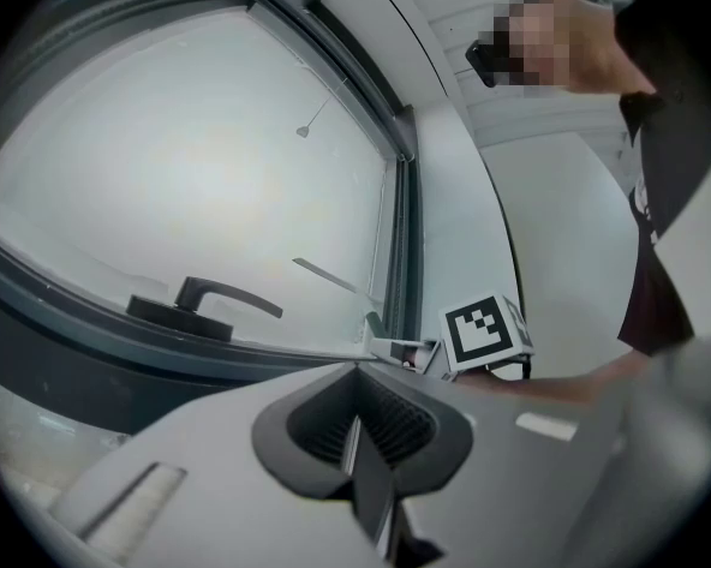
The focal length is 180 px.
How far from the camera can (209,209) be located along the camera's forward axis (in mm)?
194

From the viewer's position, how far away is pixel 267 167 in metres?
0.262

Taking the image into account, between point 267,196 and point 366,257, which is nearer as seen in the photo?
point 267,196

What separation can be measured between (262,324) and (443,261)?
449 millimetres

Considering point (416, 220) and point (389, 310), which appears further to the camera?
point (416, 220)

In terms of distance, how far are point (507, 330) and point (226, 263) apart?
0.318m

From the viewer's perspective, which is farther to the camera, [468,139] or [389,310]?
[468,139]

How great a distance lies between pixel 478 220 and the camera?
425 mm

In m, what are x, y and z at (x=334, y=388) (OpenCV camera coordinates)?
(-0.011, 0.053, 0.085)

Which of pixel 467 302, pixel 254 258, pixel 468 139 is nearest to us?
pixel 467 302

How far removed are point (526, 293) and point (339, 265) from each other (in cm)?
42.3

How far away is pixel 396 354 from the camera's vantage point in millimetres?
203

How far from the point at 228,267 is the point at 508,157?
2.624 feet

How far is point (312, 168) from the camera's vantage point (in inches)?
13.58

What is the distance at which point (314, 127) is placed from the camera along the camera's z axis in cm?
34.9

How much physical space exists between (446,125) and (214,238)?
990 mm

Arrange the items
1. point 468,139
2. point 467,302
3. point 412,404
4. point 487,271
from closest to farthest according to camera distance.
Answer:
1. point 412,404
2. point 467,302
3. point 487,271
4. point 468,139

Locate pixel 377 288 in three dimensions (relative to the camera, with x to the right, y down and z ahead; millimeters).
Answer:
(57, 13, 466)

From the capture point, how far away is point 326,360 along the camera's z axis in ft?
0.898

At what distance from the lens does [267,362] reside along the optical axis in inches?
7.64

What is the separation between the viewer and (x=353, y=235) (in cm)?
44.1

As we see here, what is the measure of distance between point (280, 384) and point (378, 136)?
749 millimetres

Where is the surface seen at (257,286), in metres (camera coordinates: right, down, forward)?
(-0.143, 0.004, 0.248)
